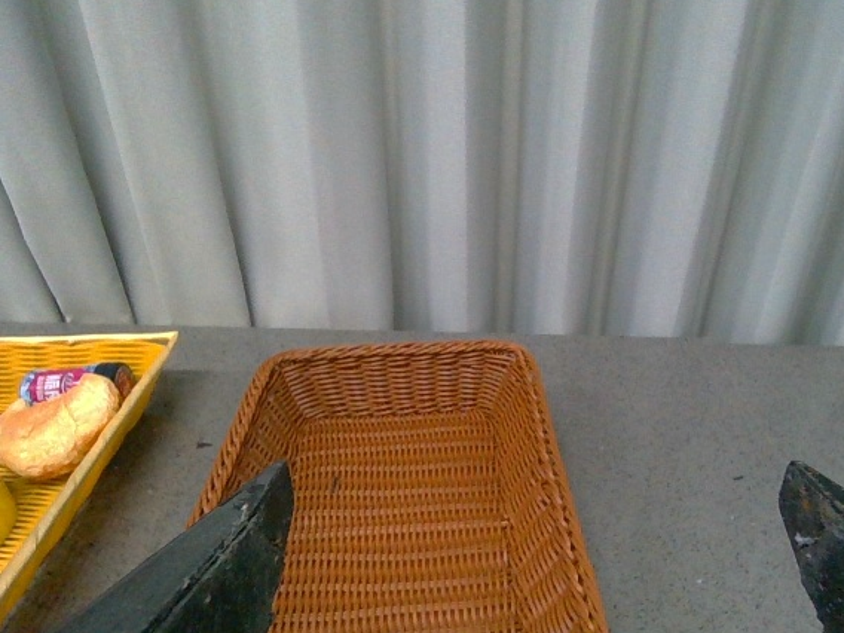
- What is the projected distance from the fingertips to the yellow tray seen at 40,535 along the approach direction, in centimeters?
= 18.7
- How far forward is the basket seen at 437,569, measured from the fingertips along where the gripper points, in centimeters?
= 19.1
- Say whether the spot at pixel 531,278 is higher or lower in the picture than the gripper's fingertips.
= higher
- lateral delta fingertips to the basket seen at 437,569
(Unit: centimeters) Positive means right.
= -3.5
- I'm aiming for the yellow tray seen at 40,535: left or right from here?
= left
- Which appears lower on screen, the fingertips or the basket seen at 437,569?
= the basket seen at 437,569
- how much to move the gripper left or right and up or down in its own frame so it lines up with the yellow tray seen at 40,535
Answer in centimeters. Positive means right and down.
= -28.8, 22.6
